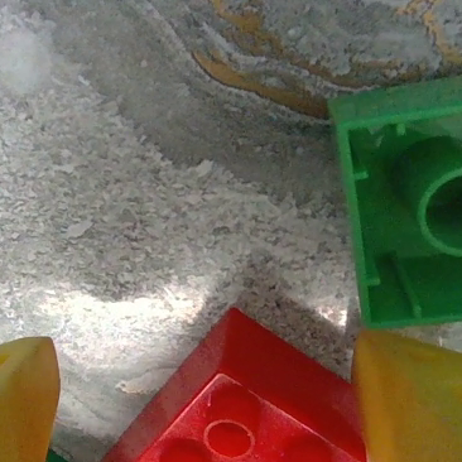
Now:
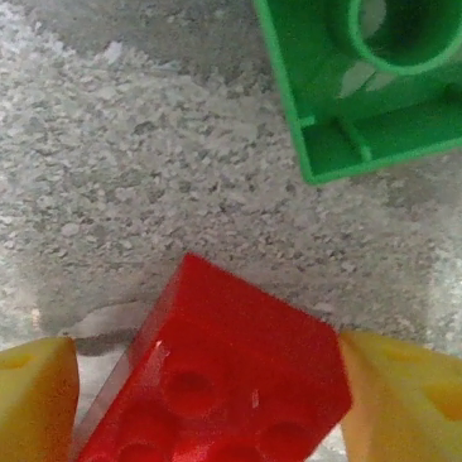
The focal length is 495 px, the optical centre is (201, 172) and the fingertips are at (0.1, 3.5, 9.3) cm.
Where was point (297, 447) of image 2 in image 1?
out of view
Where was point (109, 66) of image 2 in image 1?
[198, 178]
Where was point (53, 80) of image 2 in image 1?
[149, 182]
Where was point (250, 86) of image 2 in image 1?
[317, 211]
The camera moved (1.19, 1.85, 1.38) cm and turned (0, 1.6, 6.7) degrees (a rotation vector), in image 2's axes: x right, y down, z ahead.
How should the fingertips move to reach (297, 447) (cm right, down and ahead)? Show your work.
Same point in image 1: out of view, so can't triangulate
Depth ≈ 7.7 cm
Right of the camera = (x − centre x) × depth ÷ focal length = (297 − 201) × 7.7 ÷ 495 = 1.5 cm
Down from the camera = (y − centre y) × depth ÷ focal length = (447 − 172) × 7.7 ÷ 495 = 4.3 cm
Offset = (right, down, depth) − fingertips = (1.5, 4.3, 7.7) − (0.1, 3.5, 9.3) = (1.4, 0.8, -1.6) cm
Between the fingers? yes
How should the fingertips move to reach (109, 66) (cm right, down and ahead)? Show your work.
Same point in image 1: (198, 178)
Lens distortion: small
With the camera's turn undone = (198, 178) rotated by (0, -1.6, -6.7) degrees = (185, 179)
Shift in y = 179 − 66 = 113 px
Pixels from centre = 179 − 172 = 7 px
Depth = (focal length × move down − pixels from centre × move ahead) ÷ shift = (495 × 1.85 − 7 × 1.38) ÷ 113 = (915.75 − 9.66) ÷ 113 = 906.09 ÷ 113 = 8.0 cm
Right of the camera = (x − centre x) × depth ÷ focal length = (109 − 201) × 8.0 ÷ 495 = -1.5 cm
Down from the camera = (y − centre y) × depth ÷ focal length = (66 − 172) × 8.0 ÷ 495 = -1.7 cm
Offset = (right, down, depth) − fingertips = (-1.5, -1.7, 8.0) − (0.1, 3.5, 9.3) = (-1.6, -5.2, -1.3) cm
Between the fingers? no
